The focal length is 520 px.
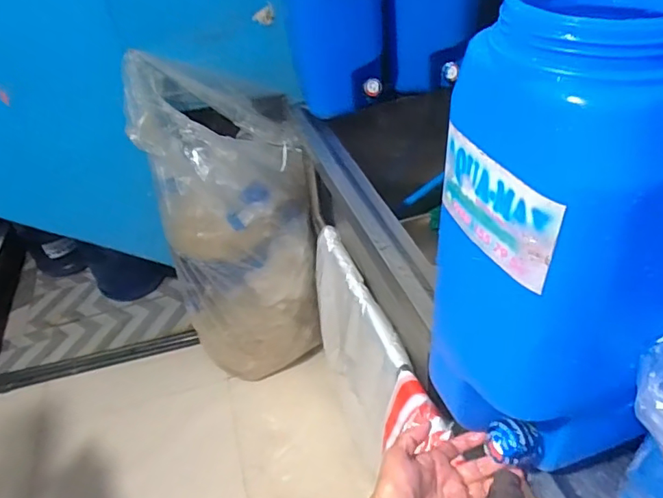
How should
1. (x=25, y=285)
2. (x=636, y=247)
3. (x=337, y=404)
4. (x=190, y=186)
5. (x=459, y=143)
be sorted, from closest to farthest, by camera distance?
1. (x=636, y=247)
2. (x=459, y=143)
3. (x=190, y=186)
4. (x=337, y=404)
5. (x=25, y=285)

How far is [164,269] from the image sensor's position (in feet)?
6.608

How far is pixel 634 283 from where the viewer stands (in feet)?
1.079

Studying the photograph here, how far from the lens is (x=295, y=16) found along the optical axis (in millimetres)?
1073

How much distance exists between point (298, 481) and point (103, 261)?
1218 millimetres

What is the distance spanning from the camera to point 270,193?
124.6 centimetres

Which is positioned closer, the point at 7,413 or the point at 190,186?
the point at 190,186

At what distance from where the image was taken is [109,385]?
68.84 inches

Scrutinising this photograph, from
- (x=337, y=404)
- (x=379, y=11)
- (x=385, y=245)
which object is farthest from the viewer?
(x=337, y=404)

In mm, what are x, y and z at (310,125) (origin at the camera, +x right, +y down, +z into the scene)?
(-47, -271, 1129)

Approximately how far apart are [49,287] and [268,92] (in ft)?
4.238

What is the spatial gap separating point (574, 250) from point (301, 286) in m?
1.186

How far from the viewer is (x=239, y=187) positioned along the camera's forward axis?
3.928ft

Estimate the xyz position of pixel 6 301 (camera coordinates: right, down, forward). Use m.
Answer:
(-1.271, 0.205, 1.979)

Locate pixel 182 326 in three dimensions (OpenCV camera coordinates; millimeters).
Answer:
(-551, 287, 1888)

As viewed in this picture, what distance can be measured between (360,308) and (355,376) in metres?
0.219

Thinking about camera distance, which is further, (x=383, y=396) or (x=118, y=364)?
(x=118, y=364)

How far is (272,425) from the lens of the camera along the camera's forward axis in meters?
1.494

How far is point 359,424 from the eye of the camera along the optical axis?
4.256 feet

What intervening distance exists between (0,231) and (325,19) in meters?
1.729

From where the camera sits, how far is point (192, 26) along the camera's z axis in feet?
4.329

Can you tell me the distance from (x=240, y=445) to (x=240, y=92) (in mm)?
982

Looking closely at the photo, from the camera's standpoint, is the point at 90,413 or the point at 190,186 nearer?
the point at 190,186
